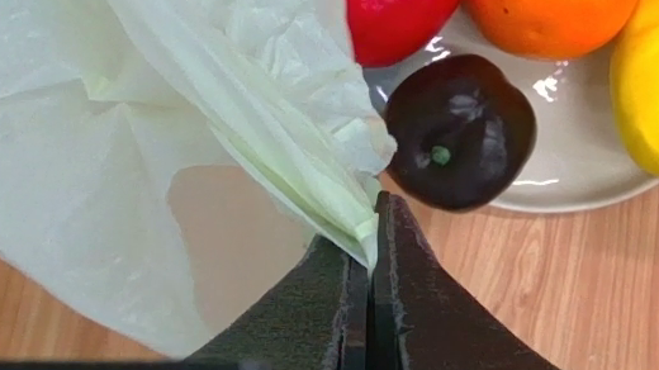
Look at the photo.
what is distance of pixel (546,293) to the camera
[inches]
15.2
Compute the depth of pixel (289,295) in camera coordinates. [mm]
100
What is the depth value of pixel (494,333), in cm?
8.9
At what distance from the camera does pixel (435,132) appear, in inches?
12.8
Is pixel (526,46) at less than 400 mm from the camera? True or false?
True.
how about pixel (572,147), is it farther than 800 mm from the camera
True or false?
False.
